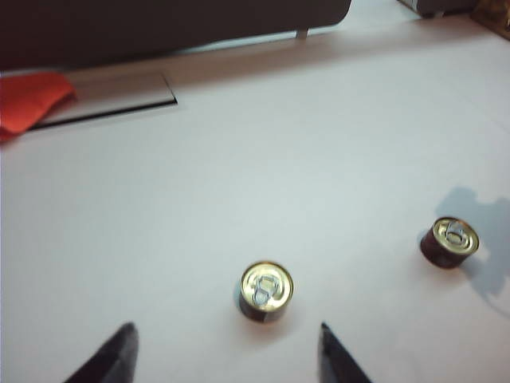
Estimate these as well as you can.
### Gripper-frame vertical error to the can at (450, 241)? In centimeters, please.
17.6 centimeters down

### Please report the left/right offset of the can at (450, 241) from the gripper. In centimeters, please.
22.7 centimeters to the right

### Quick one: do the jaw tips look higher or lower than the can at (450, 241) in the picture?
lower

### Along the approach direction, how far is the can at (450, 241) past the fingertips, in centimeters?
roughly 28.1 centimeters

